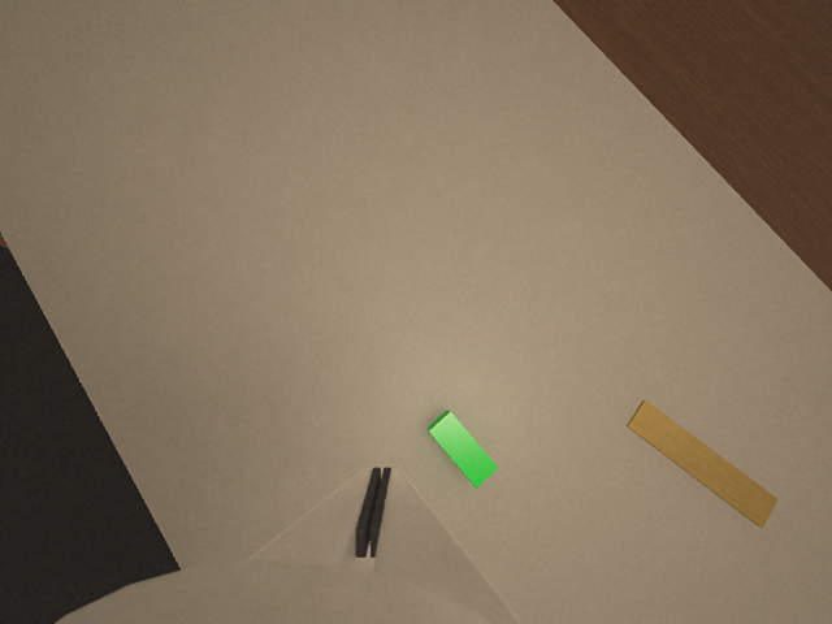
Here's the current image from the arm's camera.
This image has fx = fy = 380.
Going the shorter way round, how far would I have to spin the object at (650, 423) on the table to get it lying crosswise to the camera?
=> 38°
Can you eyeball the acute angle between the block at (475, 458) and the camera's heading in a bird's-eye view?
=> 44°
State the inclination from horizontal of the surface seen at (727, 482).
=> 0°
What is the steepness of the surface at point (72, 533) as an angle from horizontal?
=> 90°
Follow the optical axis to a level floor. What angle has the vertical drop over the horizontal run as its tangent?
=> 78°
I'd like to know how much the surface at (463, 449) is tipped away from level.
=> 0°
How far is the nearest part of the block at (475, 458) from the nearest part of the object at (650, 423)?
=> 138 mm
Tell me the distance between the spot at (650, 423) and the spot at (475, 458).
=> 181 mm
